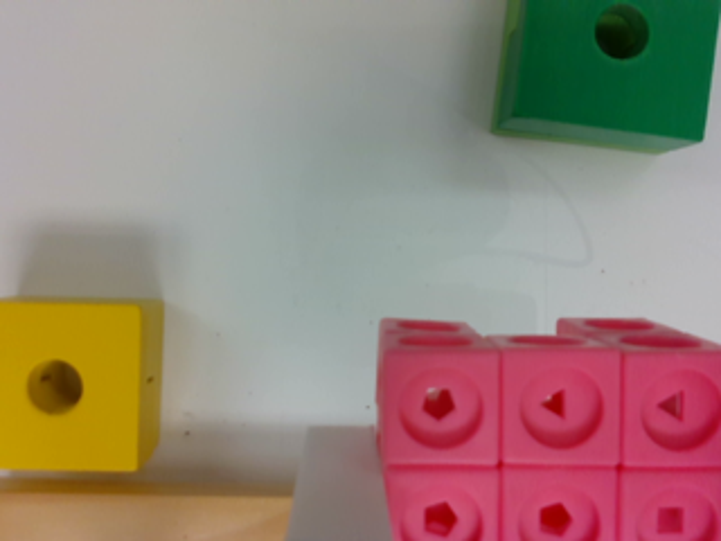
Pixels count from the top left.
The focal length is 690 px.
<question>Depth to point (505, 264), please.
A: 16.8 inches
B: 9.2 inches
C: 30.8 inches</question>
<answer>B</answer>
<question>Estimate the camera's range to point (37, 61).
A: 19.3 inches
B: 8.9 inches</question>
<answer>B</answer>
<question>Tell me how far into the scene point (656, 134) sits, measured from the camera.
A: 17.1 inches
B: 11.8 inches
C: 8.1 inches
D: 5.6 inches</question>
<answer>C</answer>
<question>Give me the direct distance from point (656, 134) to point (37, 61).
A: 3.8 inches
B: 1.9 inches
C: 0.9 inches
D: 7.7 inches</question>
<answer>D</answer>
<question>What depth would a depth sensor at the camera report for point (116, 350)?
A: 7.9 inches
B: 3.8 inches
C: 16.3 inches</question>
<answer>A</answer>
<question>What depth does the camera see point (122, 318) at?
A: 5.5 inches
B: 7.9 inches</question>
<answer>B</answer>
<question>From the camera, how far is point (185, 55)?
A: 9.0 inches
B: 42.6 inches
C: 19.5 inches
D: 4.1 inches</question>
<answer>A</answer>
<question>Tell me how far into the scene point (253, 458) sits, measured from the camera.
A: 3.0 inches
B: 9.1 inches
C: 15.8 inches
D: 5.3 inches</question>
<answer>B</answer>
